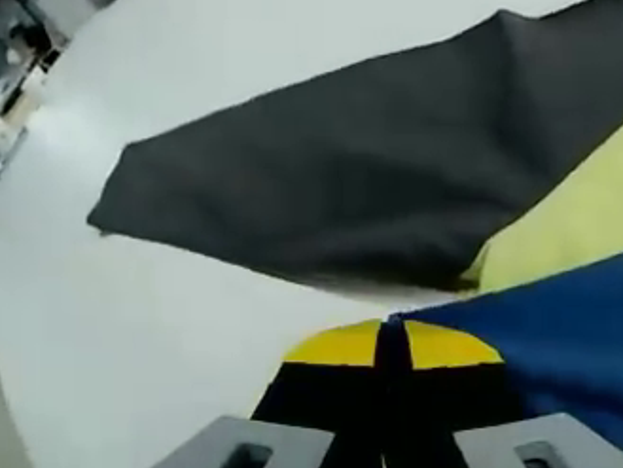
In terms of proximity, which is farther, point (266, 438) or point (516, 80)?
point (516, 80)

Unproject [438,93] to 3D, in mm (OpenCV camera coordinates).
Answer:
(59, -65, 172)

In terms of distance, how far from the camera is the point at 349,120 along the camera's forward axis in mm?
196

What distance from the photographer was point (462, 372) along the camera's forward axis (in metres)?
0.082

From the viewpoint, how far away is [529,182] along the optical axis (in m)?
0.132

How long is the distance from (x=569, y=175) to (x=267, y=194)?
0.465ft

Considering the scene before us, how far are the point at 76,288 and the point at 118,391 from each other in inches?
4.59

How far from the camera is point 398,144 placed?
0.565ft

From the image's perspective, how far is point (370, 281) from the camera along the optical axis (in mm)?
157

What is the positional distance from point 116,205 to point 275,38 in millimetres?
184

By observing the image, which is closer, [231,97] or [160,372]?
[160,372]

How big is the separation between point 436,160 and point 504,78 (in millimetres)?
51

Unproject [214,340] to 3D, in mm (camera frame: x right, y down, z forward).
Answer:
(-48, 52, 188)

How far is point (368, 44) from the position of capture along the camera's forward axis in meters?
0.224

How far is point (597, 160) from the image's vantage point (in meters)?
0.119

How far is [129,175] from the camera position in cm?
30.5

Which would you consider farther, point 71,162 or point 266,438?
point 71,162
